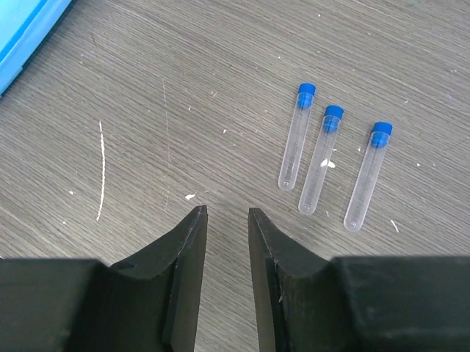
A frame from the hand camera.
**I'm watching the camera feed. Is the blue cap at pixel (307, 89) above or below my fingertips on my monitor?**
above

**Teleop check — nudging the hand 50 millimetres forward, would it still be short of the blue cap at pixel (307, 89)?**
yep

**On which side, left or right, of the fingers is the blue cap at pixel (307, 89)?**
right

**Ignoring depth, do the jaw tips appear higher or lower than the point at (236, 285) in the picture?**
higher

